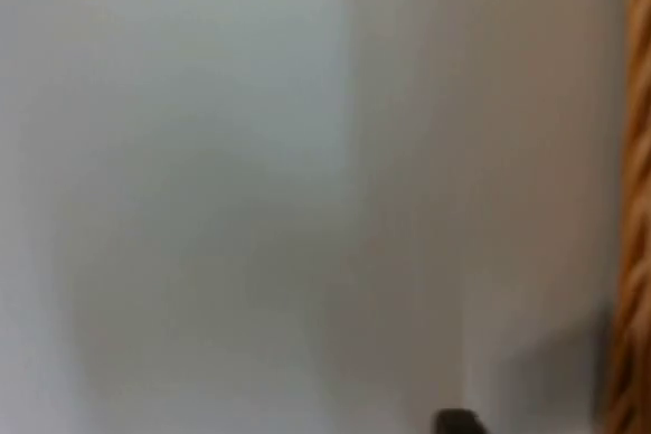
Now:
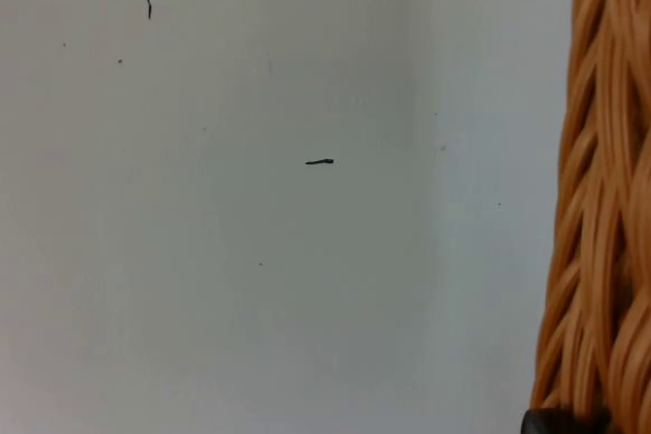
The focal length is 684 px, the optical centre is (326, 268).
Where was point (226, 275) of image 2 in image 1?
out of view
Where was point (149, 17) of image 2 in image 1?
out of view
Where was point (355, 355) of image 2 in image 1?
out of view
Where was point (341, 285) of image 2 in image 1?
out of view
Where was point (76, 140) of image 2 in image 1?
out of view
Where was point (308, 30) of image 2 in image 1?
out of view
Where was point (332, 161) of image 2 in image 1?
out of view
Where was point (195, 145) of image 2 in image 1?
out of view
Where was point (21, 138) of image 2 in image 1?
out of view
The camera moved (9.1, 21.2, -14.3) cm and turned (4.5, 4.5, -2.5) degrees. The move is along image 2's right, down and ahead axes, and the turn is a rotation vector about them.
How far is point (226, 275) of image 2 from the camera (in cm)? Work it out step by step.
In image 1: out of view, so can't triangulate
Depth by eye ≈ 32.3 cm
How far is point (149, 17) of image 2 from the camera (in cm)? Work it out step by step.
In image 1: out of view, so can't triangulate
Depth by eye ≈ 28.8 cm
